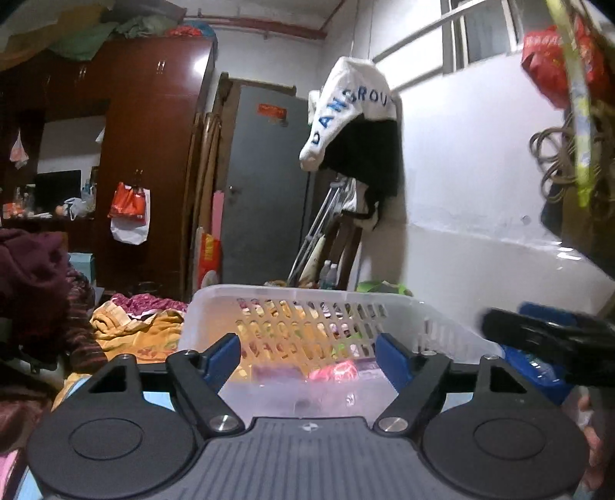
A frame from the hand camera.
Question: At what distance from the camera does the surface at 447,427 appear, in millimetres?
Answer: 53

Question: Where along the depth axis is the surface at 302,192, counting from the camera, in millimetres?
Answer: 2665

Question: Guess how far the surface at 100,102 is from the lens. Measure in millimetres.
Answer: 1634

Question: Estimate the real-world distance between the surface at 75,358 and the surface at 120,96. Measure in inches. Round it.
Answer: 85

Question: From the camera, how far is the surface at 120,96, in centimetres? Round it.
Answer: 163

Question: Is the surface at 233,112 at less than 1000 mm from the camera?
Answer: nope

